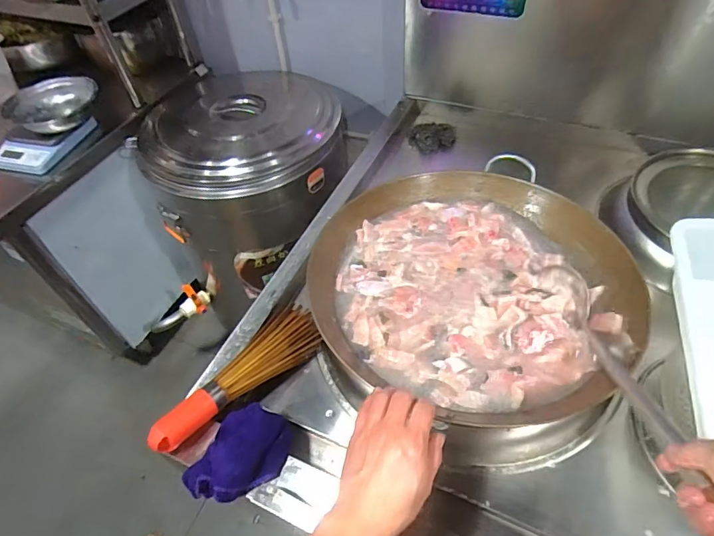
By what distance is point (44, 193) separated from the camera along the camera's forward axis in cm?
114.4

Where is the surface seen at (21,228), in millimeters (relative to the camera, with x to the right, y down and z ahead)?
(-826, -97, 1114)

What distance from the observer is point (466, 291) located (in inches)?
28.35

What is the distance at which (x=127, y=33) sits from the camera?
1.338 meters

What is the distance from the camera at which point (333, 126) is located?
1.174m

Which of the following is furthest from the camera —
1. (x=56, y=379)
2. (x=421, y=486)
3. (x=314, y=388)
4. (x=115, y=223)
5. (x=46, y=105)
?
(x=56, y=379)

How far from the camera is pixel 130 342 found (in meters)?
1.545

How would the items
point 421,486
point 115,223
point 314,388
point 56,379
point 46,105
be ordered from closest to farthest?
point 421,486, point 314,388, point 46,105, point 115,223, point 56,379

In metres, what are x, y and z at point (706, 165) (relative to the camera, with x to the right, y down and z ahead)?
(0.701, -0.205, 0.907)

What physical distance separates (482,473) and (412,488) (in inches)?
12.51

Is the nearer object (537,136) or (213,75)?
(537,136)

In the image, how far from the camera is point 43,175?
1.128m

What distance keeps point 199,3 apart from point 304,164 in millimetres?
646

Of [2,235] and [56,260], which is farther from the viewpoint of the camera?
[56,260]

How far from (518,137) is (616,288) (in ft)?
2.044

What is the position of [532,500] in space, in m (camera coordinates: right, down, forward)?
(0.261, 0.344, 0.670)

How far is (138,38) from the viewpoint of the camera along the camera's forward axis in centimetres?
138.1

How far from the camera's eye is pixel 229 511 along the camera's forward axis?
140.9cm

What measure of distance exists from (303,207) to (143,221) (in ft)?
1.984

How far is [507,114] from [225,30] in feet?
2.948

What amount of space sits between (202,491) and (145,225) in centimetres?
109.2

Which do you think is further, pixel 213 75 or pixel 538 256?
pixel 213 75

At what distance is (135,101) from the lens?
1.274m
